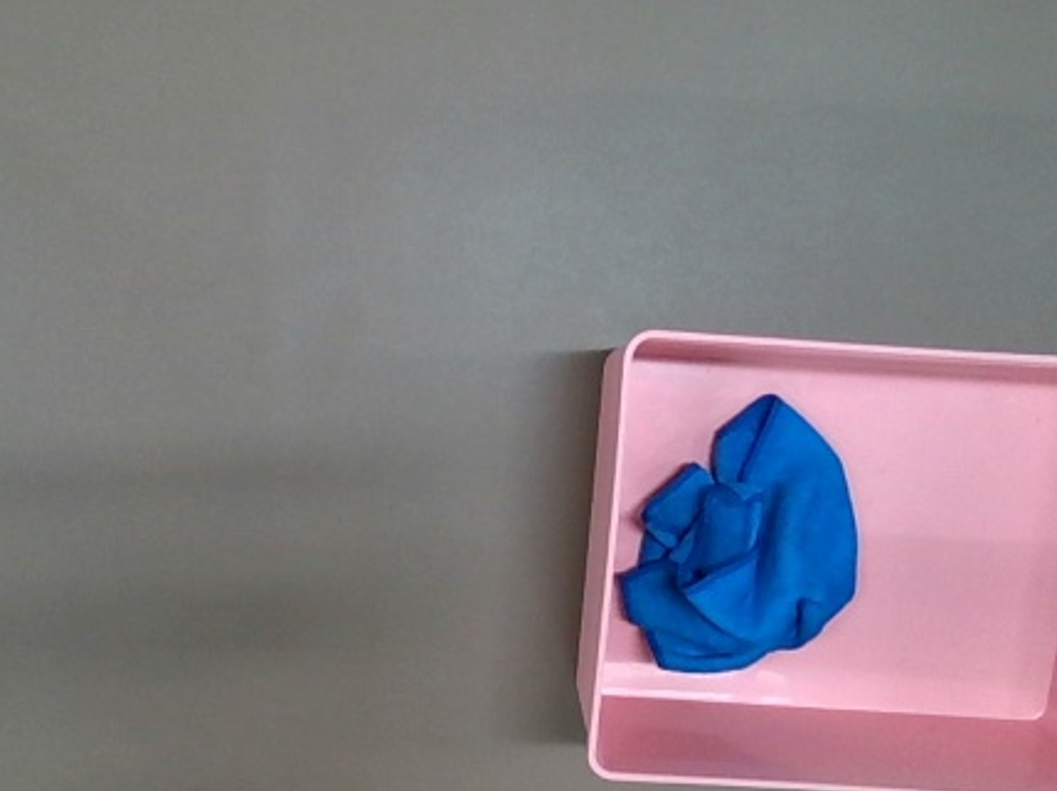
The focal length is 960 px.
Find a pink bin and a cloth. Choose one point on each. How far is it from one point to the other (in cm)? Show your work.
Pink bin: at (1001, 654), depth ≈ 60.7 cm
Cloth: at (745, 570), depth ≈ 56.2 cm
Difference across the image ≈ 19.2 cm
Depth difference = 60.7 - 56.2 = 4.5 cm
Total distance = sqrt(difference across the image^2 + depth difference^2) = sqrt(19.2^2 + 4.5^2) = 19.7 cm
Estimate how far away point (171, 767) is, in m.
0.64
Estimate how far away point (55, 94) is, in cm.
57.3
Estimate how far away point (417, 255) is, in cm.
58.1
